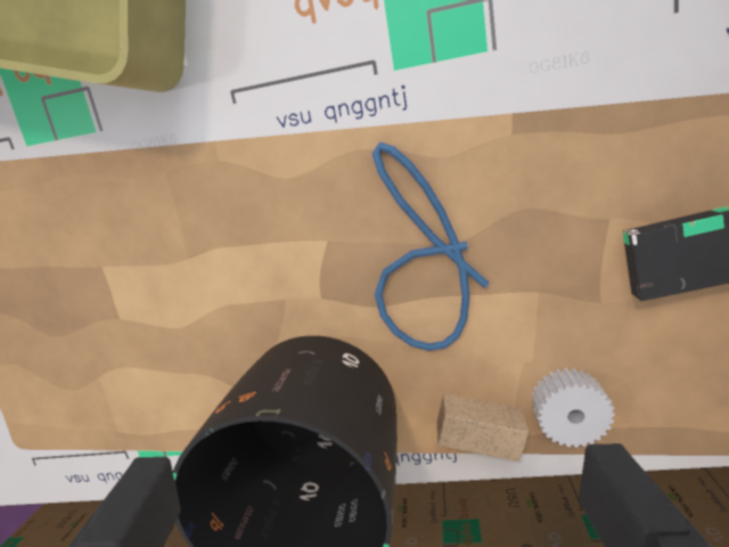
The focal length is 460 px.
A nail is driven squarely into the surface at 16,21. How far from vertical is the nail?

0°

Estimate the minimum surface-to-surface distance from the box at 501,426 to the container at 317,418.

30 mm

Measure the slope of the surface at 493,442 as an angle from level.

0°

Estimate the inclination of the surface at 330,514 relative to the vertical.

2°

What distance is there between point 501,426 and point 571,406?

49 mm

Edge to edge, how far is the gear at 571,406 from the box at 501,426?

8 mm

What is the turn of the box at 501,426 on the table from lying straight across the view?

9°

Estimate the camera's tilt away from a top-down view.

19°

